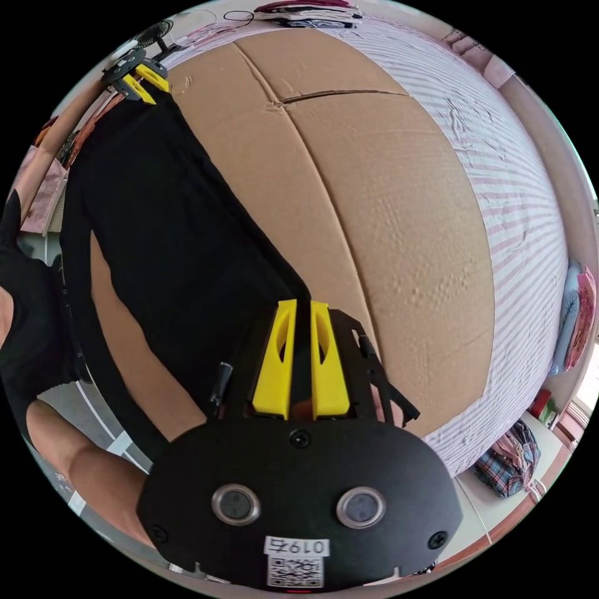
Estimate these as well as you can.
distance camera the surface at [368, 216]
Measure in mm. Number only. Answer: 223
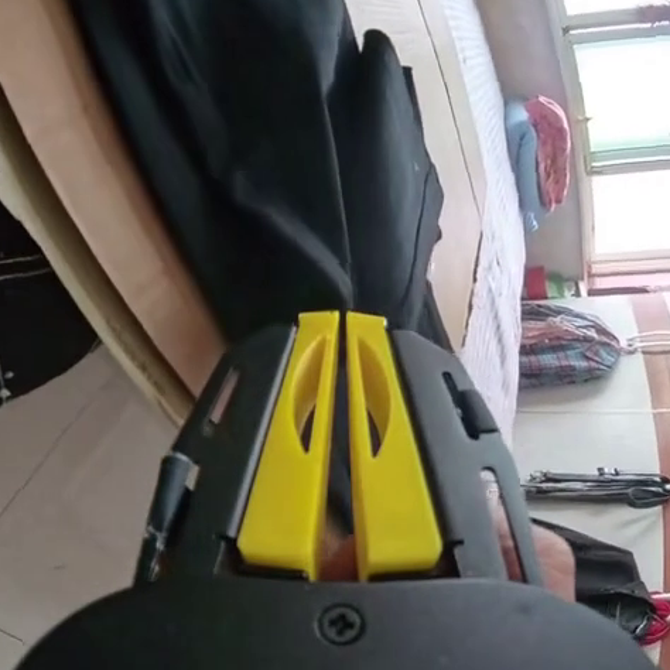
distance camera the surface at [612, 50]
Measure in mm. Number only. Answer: 2185
